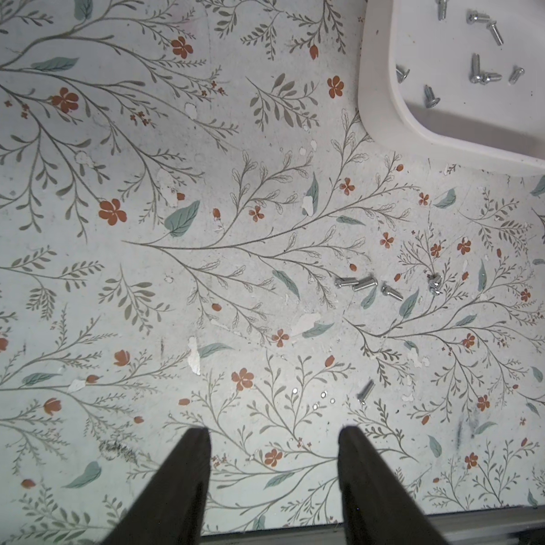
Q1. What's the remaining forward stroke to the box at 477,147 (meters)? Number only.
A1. 0.174

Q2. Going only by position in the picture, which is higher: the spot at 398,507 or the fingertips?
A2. the fingertips

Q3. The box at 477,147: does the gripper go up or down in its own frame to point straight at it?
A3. up

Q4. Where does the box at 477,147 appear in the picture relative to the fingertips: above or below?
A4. above

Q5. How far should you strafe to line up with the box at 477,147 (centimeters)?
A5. 14.4 right

